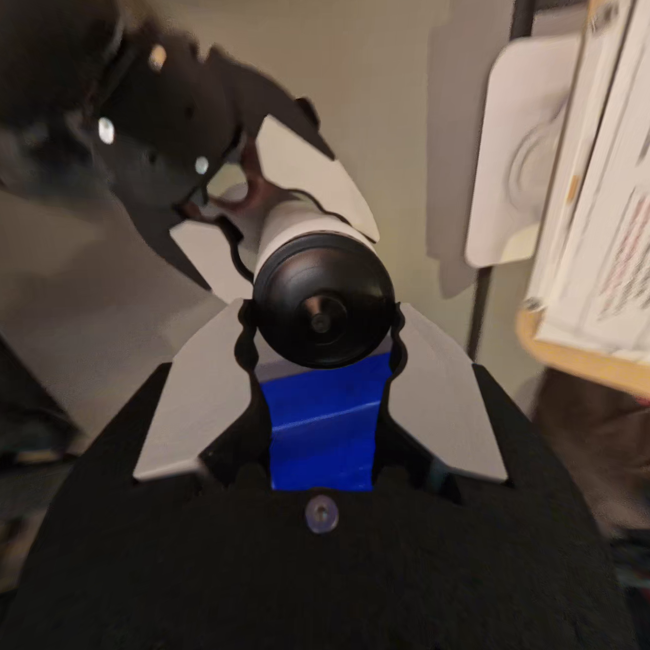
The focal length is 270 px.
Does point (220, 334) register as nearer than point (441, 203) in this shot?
Yes

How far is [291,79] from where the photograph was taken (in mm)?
247

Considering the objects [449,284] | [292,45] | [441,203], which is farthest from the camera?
[449,284]

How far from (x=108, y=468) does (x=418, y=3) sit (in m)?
0.39

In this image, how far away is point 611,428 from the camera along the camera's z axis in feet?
3.67

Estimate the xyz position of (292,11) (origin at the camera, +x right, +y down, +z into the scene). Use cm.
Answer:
(-2.7, -26.2, 22.8)

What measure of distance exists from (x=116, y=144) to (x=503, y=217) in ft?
1.32

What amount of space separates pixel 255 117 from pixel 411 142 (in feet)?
0.72

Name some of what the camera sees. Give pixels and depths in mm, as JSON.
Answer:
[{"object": "black ribbed screw lid", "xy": [322, 302], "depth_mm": 114}]

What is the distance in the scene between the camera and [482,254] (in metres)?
0.37

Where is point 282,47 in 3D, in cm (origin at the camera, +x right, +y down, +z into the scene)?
(-3.7, -24.1, 23.7)

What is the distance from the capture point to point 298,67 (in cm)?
24.5

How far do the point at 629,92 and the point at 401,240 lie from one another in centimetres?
19.9

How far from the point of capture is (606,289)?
9.03 inches

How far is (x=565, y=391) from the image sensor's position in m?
1.36

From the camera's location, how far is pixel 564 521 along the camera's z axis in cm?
5.2

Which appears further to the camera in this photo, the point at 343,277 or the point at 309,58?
the point at 309,58

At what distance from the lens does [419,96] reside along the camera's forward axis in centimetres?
27.5
